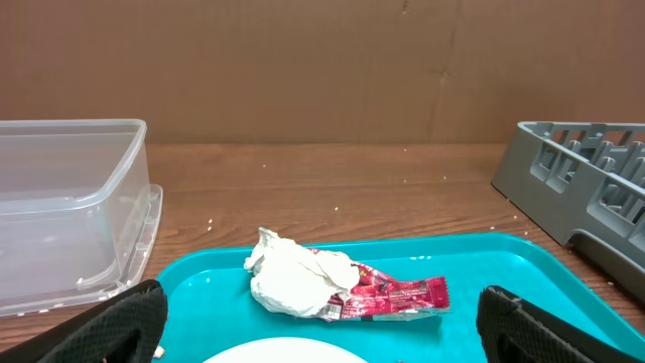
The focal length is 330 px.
### Give me the side offset to the grey dish rack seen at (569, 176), measured from the fingertips.
[A] 12 inches left
[B] 12 inches right
B

### Distance from the jaw tips to the grey dish rack along the approach axis?
[A] 51 inches
[B] 12 inches
[C] 25 inches
B

